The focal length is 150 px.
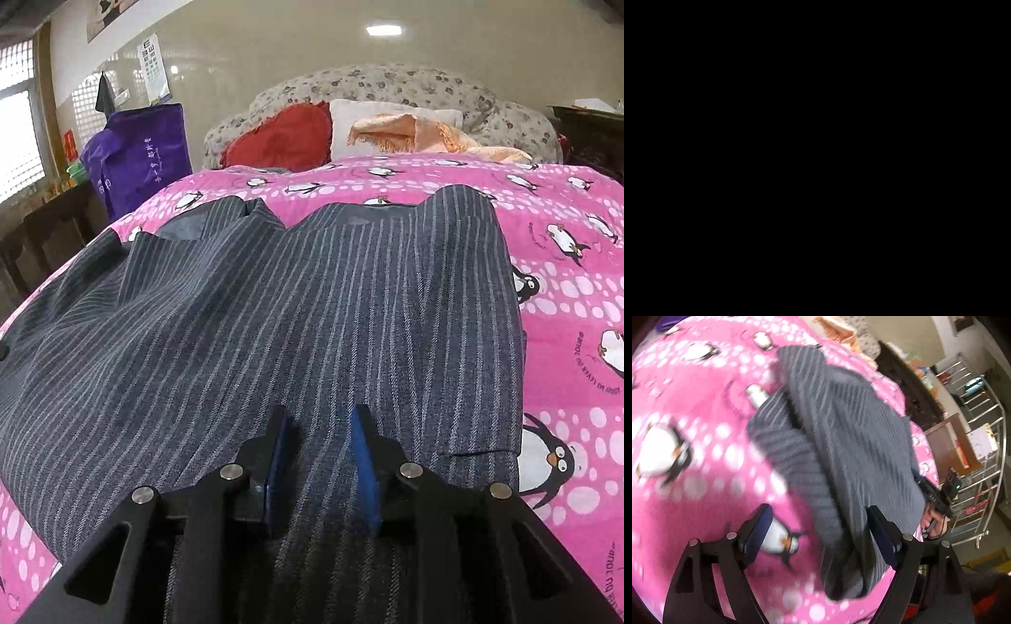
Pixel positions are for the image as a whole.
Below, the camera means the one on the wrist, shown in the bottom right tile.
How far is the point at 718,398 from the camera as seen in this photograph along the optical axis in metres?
0.11

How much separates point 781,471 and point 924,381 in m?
1.47

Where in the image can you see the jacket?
(833, 446)

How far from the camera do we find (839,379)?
0.21 m

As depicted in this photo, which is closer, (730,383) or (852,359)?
(730,383)

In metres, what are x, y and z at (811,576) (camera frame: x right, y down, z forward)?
(-0.009, 0.102, 0.113)

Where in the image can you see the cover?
(691,434)

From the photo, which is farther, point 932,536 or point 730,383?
point 932,536

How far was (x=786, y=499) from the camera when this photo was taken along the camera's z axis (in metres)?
0.13

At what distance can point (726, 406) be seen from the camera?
0.12 meters

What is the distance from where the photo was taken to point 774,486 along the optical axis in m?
0.13

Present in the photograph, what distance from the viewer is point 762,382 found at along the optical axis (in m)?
0.15

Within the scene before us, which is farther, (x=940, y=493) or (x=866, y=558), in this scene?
(x=940, y=493)

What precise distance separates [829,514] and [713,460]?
107 millimetres

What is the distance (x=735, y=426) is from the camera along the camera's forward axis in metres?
0.12

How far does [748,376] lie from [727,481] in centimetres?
13.5

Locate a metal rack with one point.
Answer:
(1003,446)

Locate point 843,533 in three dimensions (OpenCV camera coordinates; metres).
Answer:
(0.019, 0.052, 0.111)

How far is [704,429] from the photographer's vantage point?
96mm

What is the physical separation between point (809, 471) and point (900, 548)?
0.09 meters
